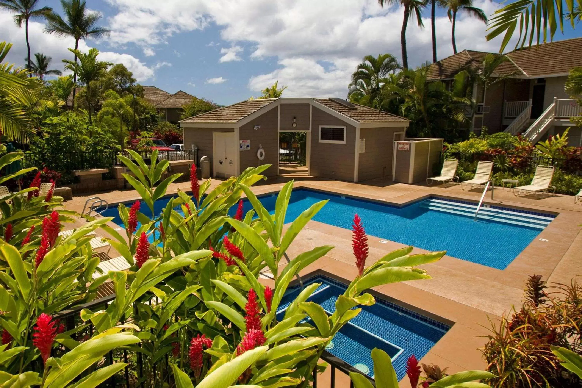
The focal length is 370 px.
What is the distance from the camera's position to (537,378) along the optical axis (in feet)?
9.20

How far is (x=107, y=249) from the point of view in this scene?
6301 mm

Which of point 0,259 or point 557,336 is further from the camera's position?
point 557,336

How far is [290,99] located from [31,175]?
34.1 feet

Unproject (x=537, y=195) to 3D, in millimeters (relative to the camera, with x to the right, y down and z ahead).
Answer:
(8855, 43, 13203)

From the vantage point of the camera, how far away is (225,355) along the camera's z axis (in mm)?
1407

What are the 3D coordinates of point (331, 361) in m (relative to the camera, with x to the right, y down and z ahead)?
(0.21, 0.88, 1.92)

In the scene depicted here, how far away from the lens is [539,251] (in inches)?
303

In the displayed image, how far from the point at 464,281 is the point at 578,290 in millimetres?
2263

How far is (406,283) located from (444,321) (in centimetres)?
114

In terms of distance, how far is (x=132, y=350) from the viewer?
2018mm

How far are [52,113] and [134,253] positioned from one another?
14870mm

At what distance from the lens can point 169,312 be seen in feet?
6.38

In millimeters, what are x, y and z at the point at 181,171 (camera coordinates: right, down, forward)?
(-4606, -948, 15461)

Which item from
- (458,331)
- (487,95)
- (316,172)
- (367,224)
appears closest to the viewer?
(458,331)

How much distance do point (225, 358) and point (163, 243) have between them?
1134 mm

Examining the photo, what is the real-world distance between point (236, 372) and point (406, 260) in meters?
0.78

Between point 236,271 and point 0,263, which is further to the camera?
point 0,263

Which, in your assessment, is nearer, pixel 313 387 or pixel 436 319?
pixel 313 387

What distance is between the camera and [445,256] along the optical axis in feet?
25.8

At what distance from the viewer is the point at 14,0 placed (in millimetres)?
38438

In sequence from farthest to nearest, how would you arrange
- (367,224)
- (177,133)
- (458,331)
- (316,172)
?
(177,133)
(316,172)
(367,224)
(458,331)

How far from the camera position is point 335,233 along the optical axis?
9.09 meters
